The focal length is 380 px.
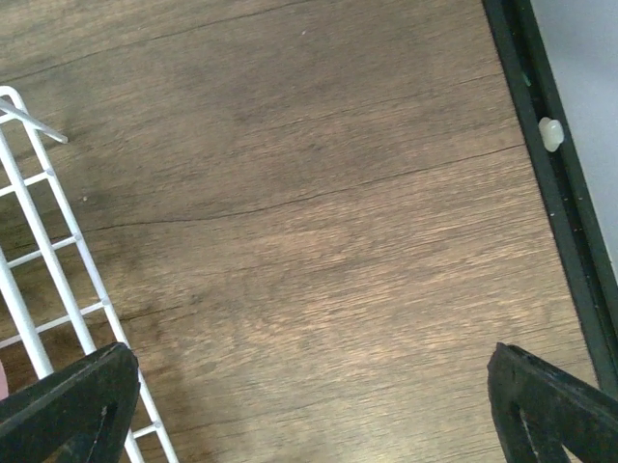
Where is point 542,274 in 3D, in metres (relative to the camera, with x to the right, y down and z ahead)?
(0.118, 0.022, 0.188)

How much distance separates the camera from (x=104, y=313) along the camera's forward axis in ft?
0.614

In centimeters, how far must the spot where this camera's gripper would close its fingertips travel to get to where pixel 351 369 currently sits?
10.1

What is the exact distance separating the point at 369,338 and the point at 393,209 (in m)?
0.065

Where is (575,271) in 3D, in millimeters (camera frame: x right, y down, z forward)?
(169, 25, 235)

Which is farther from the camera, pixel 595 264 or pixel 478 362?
pixel 595 264

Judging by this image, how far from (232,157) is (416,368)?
14.0cm

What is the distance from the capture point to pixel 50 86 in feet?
0.612

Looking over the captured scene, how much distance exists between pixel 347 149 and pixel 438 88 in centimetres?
5.5

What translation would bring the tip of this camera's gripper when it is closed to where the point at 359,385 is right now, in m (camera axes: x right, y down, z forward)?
(0.025, 0.043, 0.093)

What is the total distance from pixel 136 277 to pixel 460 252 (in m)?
0.162

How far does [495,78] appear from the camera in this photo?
0.186 metres

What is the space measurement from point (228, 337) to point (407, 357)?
0.297 ft

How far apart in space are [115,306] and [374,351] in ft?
0.432

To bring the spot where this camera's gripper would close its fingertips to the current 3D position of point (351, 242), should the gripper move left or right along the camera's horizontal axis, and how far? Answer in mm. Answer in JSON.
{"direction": "right", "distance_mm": 20}

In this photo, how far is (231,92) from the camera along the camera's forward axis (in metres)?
0.187

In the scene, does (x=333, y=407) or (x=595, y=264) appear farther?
(x=595, y=264)

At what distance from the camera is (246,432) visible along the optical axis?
18.8 cm

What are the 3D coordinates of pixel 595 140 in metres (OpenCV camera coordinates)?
(0.170, -0.054, 0.220)

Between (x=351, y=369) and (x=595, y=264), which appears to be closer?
(x=351, y=369)

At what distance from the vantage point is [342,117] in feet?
0.612

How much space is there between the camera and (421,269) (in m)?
0.187

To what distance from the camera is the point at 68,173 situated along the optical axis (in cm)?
18.7

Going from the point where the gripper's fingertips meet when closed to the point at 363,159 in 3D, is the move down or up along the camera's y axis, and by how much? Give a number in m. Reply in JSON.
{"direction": "up", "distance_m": 0.070}

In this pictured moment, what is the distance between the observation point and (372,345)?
0.617 ft
